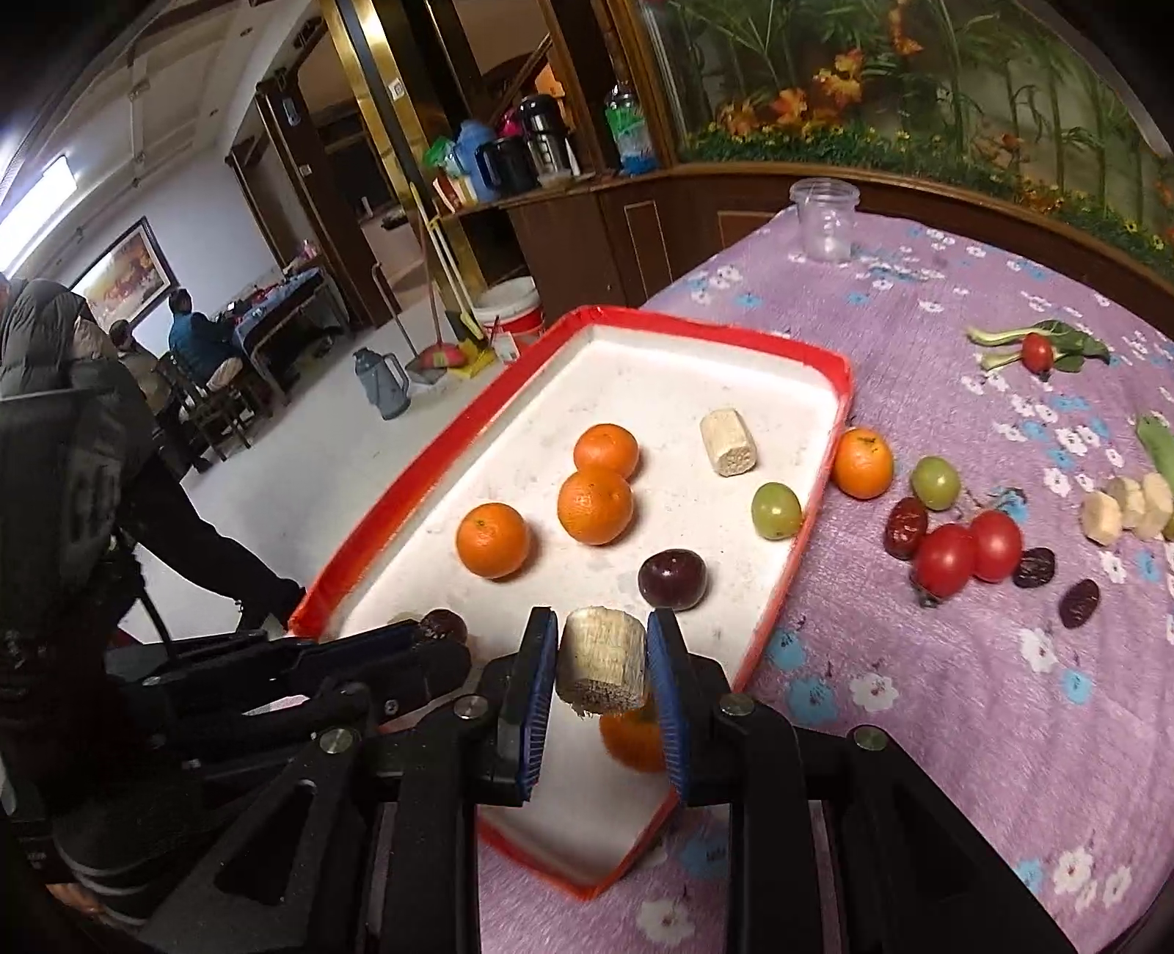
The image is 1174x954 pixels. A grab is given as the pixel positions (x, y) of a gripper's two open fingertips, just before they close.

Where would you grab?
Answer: [[455, 589], [549, 522]]

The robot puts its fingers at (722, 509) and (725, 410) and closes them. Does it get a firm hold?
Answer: Yes

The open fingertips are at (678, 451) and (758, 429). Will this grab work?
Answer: Yes

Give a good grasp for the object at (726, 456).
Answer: [[686, 462], [768, 443]]

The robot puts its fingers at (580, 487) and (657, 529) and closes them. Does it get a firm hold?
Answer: Yes

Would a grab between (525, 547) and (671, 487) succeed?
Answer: No

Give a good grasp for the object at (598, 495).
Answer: [[550, 536], [636, 488]]

